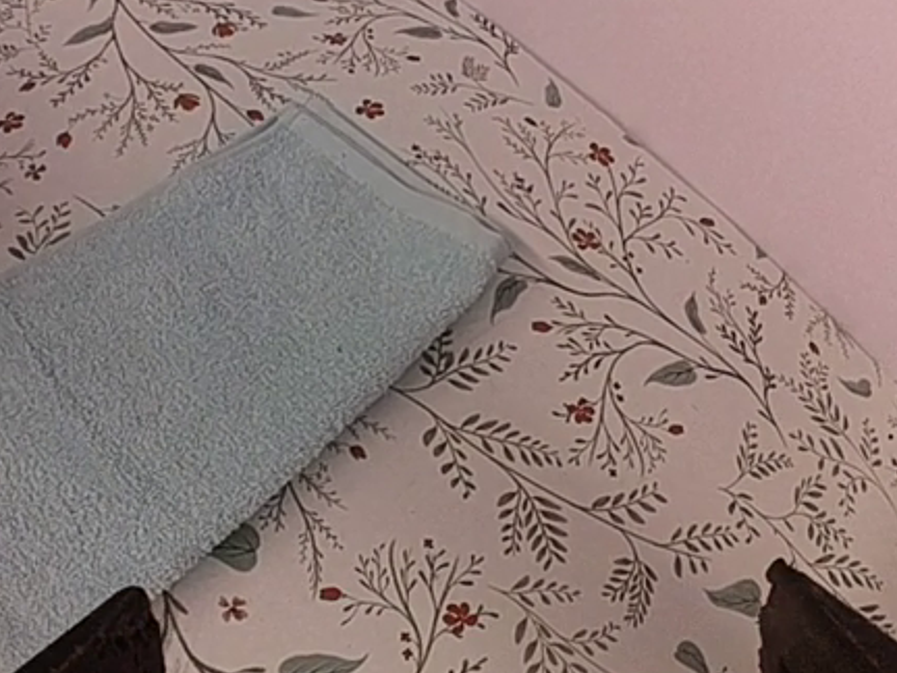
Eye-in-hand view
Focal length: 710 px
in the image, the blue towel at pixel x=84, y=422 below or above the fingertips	above
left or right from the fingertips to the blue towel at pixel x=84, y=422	left
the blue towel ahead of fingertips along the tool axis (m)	0.137
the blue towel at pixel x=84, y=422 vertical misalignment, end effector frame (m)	0.074 down
